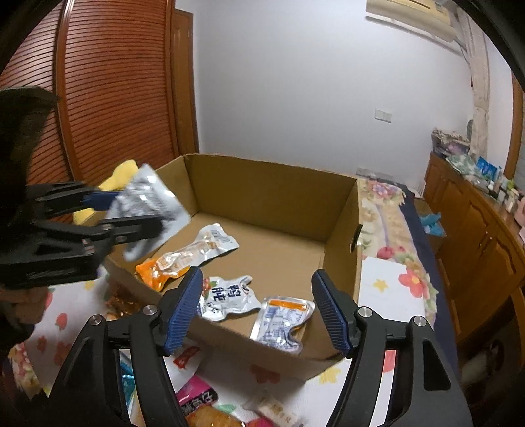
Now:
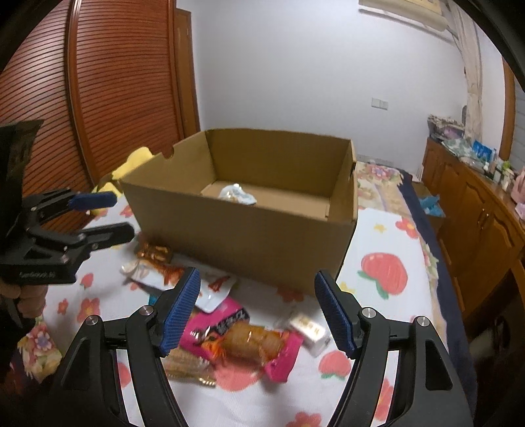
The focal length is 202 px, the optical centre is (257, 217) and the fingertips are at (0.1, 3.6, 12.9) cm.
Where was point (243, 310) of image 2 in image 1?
[211, 390]
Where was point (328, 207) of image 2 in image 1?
[323, 255]
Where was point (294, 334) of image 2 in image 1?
[262, 422]
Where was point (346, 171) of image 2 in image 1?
[349, 216]
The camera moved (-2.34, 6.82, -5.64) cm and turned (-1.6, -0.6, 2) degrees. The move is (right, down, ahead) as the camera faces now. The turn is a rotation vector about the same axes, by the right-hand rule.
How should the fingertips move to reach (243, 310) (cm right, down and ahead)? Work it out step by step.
In image 1: (211, 390)
Lens distortion: too large to triangulate
Estimated depth ≈ 20.3 cm
Right of the camera ≈ -1.5 cm
Down from the camera ≈ 10.1 cm
From the fingertips = (right, down, depth) − fingertips = (-1.5, 10.1, 20.3) − (0.1, 3.6, 12.9) = (-1.6, 6.5, 7.4) cm
Would closing now pinch that exact spot? no
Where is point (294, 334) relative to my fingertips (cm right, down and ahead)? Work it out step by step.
In image 1: (262, 422)
Lens distortion: too large to triangulate
Estimated depth ≈ 17.5 cm
Right of the camera ≈ 3.7 cm
Down from the camera ≈ 11.6 cm
From the fingertips = (right, down, depth) − fingertips = (3.7, 11.6, 17.5) − (0.1, 3.6, 12.9) = (3.6, 8.0, 4.6) cm
Would closing now pinch that exact spot? no
